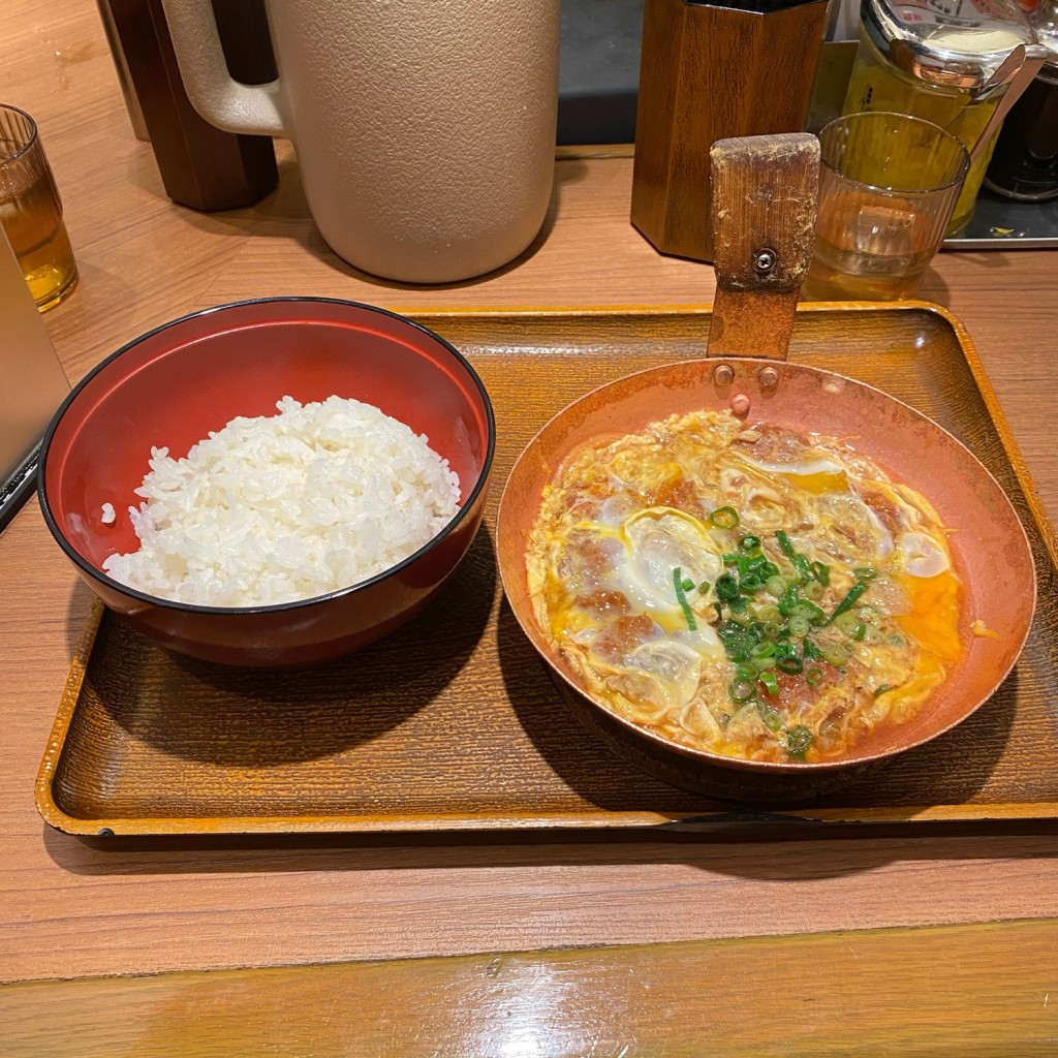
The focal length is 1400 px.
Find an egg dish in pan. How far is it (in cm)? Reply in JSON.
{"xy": [745, 586], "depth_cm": 44.9}
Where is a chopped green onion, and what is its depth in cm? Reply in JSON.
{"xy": [684, 599], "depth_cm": 44.9}
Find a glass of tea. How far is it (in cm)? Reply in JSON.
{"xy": [881, 205], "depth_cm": 56.0}
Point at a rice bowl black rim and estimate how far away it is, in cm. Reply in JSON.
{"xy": [294, 603], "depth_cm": 40.5}
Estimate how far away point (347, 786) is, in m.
0.428
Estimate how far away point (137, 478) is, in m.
0.488
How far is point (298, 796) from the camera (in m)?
0.426
